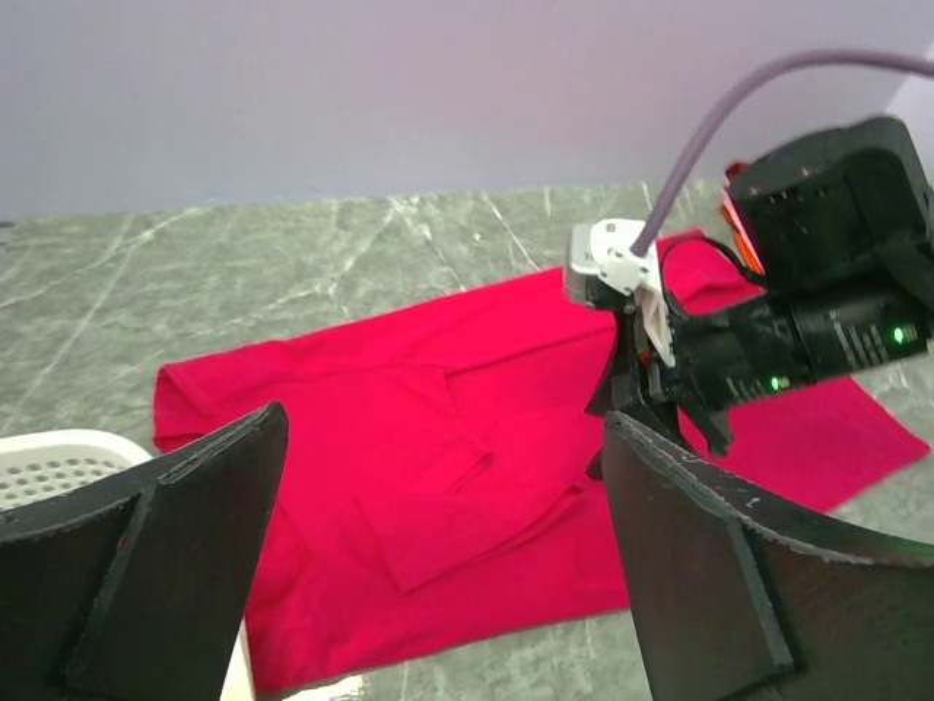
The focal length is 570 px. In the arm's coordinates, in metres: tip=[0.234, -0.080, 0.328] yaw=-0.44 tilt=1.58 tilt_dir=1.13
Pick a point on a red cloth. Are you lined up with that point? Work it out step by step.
Red cloth: pixel (442, 522)
Spot straight below the gripper: (392, 675)
Error right in the picture ≈ 0.030 m
Error up in the picture ≈ 0.108 m
Picture right, in the arm's axes = (cos(yaw), sin(yaw)) = (cos(-0.44), sin(-0.44)) = (0.905, -0.426)
Picture up, in the arm's axes = (-sin(yaw), cos(yaw)) = (0.426, 0.905)
Move = error right * picture right + error up * picture up = 0.030 * (0.905, -0.426) + 0.108 * (0.426, 0.905) = (0.073, 0.085) m
New position = tip + move = (0.234, -0.080) + (0.073, 0.085) = (0.307, 0.005) m
Distance to move = sqrt(0.073^2 + 0.085^2) = 0.112 m
Lined up (within 0.02 m)? 0.112 >= 0.02, so no
